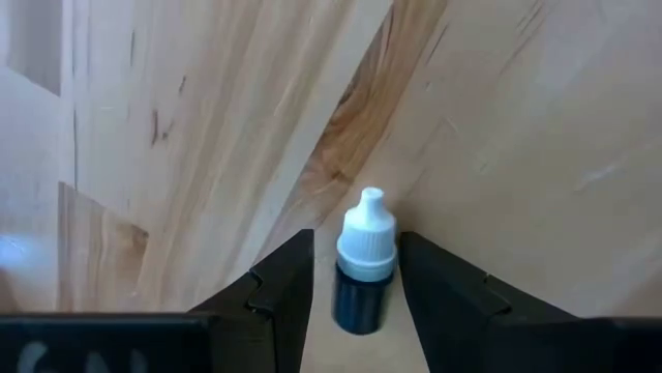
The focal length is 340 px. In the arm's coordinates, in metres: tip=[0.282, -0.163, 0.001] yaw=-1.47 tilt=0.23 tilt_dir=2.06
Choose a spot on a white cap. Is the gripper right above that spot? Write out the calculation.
White cap: at (366, 239)
Where the gripper would land: (364, 248)
Error right in the image ~ 0.001 m
Error up in the image ~ 0.012 m
Image right, in the arm's axes = (cos(yaw), sin(yaw)) = (cos(-1.47), sin(-1.47)) = (0.101, -0.995)
Image up, in the arm's axes = (-sin(yaw), cos(yaw)) = (0.995, 0.101)
Move = error right * image right + error up * image up = 0.001 * (0.101, -0.995) + 0.012 * (0.995, 0.101) = (0.012, 0.000) m
New position = tip + move = (0.282, -0.163) + (0.012, 0.000) = (0.294, -0.163) m
Length of the move = sqrt(0.012**2 + 0.000**2) = 0.012 m
Lined up (within 0.02 m)? 0.012 < 0.02, so yes
